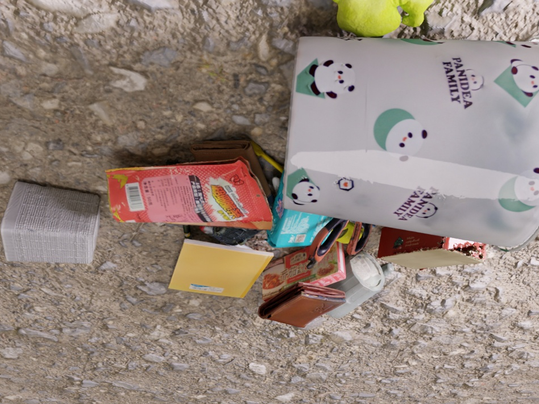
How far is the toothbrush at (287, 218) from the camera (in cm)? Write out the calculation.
Edge pixels: (281, 179), (281, 247)
Real span across the view ≈ 10.5 cm
Span in the image = 247 − 179 = 68 px
Focal length ≈ 520 px
Depth = focal length × real span / span in the image = 520 × 10.5 / 68 = 80.3 cm
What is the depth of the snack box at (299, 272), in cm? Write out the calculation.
Edge pixels: (261, 280), (345, 259)
Real span across the view ≈ 14.4 cm
Span in the image = √((345 − 261)² + (280 − 259)²) = 87 px
Depth = focal length × real span / span in the image = 520 × 14.4 / 87 = 86.1 cm
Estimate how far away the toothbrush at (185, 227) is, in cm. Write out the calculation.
Edge pixels: (172, 159), (185, 238)
Real span across the view ≈ 12.1 cm
Span in the image = √((185 − 172)² + (238 − 159)²) = 80 px
Depth = focal length × real span / span in the image = 520 × 12.1 / 80 = 78.7 cm
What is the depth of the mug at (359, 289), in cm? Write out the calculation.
Edge pixels: (373, 256), (330, 316)
Real span across the view ≈ 13.3 cm
Span in the image = √((373 − 330)² + (316 − 256)²) = 74 px
Depth = focal length × real span / span in the image = 520 × 13.3 / 74 = 93.5 cm
